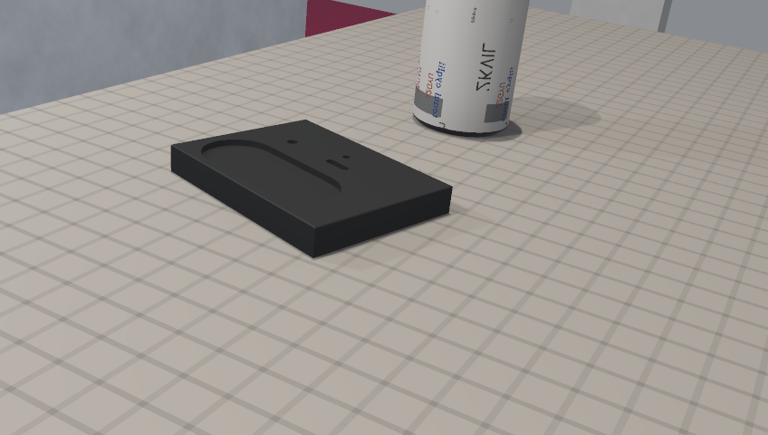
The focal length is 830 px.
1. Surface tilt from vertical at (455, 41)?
Approx. 0 degrees
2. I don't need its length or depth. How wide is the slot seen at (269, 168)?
Approx. 4 cm
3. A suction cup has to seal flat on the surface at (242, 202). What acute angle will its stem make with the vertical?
Approx. 90 degrees
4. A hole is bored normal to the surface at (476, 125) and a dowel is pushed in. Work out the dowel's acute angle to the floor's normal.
Approx. 90 degrees
